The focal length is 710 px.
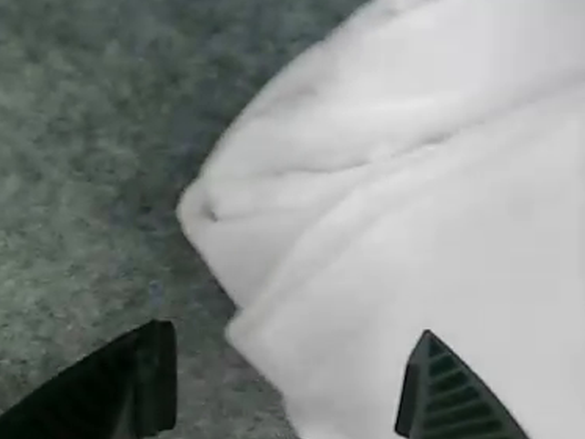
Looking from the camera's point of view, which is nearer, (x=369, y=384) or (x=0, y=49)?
(x=0, y=49)

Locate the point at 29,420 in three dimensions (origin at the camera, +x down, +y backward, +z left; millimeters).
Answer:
(29, -97, 37)

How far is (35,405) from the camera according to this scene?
0.10m

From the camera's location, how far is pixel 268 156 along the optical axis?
14.1 centimetres

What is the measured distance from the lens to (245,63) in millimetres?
143

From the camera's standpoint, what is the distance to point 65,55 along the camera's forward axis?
0.454 feet

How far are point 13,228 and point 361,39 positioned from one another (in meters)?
0.08

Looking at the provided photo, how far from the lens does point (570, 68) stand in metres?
0.15

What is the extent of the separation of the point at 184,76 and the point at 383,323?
0.07m

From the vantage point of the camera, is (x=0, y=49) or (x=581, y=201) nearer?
(x=0, y=49)

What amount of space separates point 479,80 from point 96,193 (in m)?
0.08

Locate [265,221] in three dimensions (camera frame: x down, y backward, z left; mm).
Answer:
(0, -145, 5)

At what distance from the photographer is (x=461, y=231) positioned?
0.15m

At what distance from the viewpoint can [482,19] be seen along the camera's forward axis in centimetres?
14.3

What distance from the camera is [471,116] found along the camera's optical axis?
0.475ft

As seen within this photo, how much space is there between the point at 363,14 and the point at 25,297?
96mm
